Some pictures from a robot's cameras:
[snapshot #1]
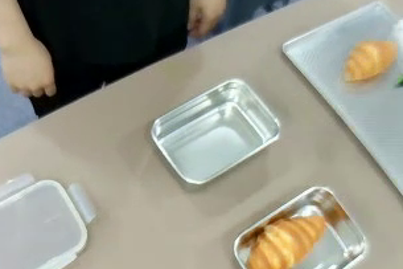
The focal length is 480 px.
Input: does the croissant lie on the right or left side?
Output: Right.
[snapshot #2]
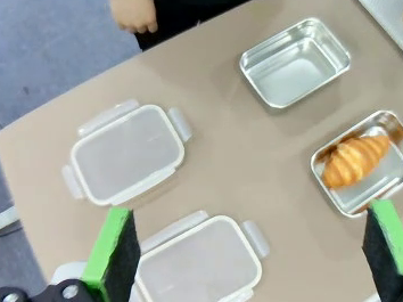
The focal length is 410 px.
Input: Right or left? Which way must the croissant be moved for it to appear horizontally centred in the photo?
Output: Left.
